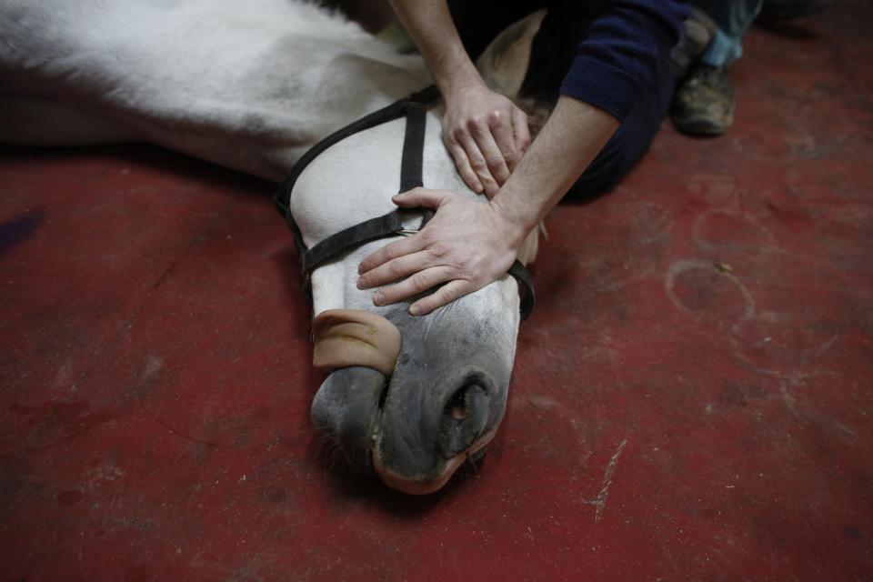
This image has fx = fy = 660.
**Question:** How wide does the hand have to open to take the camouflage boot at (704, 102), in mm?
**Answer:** ~116 millimeters.

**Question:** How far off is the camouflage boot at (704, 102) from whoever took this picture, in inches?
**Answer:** ~41.6 inches.

